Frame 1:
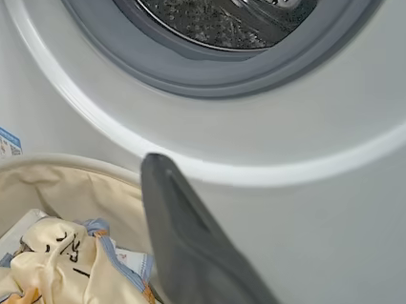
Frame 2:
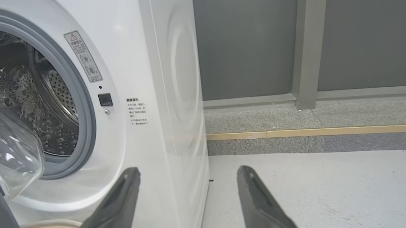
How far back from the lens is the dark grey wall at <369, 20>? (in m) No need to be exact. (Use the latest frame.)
About 1.12 metres from the camera.
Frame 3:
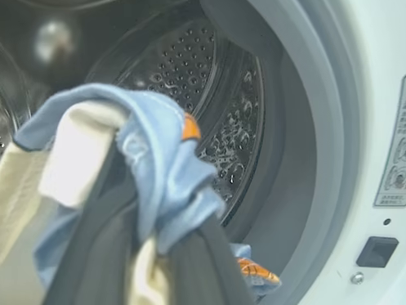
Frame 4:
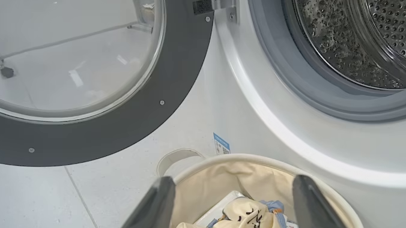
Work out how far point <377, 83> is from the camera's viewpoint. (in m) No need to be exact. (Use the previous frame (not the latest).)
Close to 0.20 metres.
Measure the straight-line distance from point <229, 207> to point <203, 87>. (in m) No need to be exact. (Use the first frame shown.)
0.12 metres or so.
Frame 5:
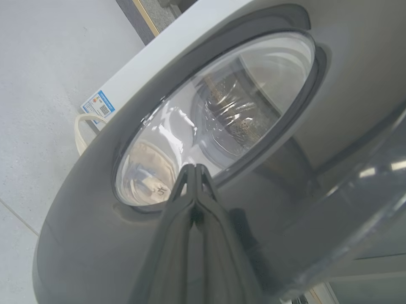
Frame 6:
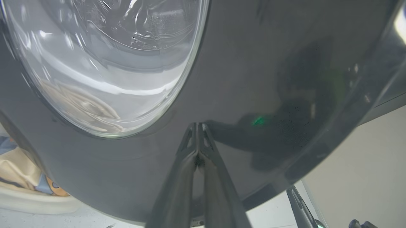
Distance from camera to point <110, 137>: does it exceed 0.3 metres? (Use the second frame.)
yes
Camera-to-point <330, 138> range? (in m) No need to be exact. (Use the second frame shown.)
About 1.05 metres.
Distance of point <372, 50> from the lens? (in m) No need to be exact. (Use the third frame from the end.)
Estimated at 0.63 metres.
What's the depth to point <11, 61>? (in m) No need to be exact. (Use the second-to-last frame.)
Looks like 0.57 metres.
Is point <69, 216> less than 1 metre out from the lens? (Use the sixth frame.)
yes
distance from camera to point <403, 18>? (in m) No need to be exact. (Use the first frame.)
Approximately 0.33 metres.
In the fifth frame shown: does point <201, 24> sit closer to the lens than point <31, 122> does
yes
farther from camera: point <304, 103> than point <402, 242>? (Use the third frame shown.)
no
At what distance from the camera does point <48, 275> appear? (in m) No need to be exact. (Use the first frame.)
It's about 0.38 metres away.
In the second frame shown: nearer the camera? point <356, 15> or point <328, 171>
Point <328, 171> is closest.
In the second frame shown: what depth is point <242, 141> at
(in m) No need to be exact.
Approximately 1.11 metres.
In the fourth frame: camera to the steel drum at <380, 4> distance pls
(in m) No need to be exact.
I'd estimate 0.60 metres.
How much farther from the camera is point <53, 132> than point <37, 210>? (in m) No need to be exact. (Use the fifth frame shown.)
by 0.09 metres
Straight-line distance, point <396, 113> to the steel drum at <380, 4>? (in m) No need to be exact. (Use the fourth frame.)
Roughly 0.40 metres.
